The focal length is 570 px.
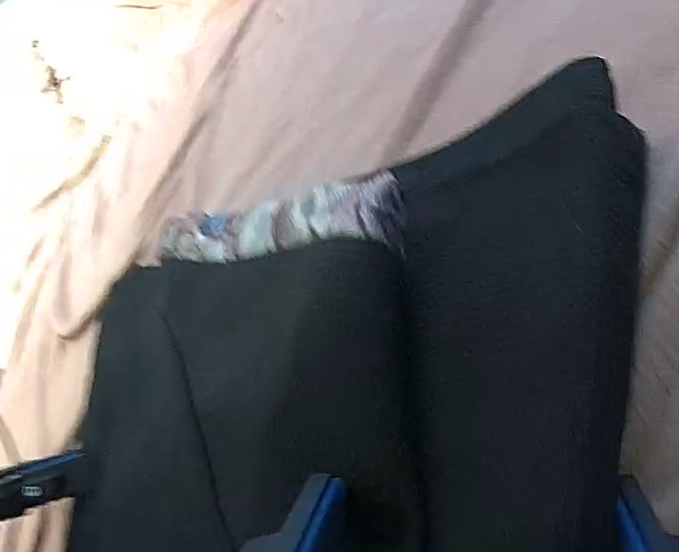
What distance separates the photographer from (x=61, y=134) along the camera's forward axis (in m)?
0.947

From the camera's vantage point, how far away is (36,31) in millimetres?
1197

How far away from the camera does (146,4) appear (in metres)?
0.948

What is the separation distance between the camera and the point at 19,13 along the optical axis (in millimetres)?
1172

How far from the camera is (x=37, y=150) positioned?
992 millimetres

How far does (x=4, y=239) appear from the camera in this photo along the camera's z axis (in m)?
0.888

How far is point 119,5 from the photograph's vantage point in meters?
0.995
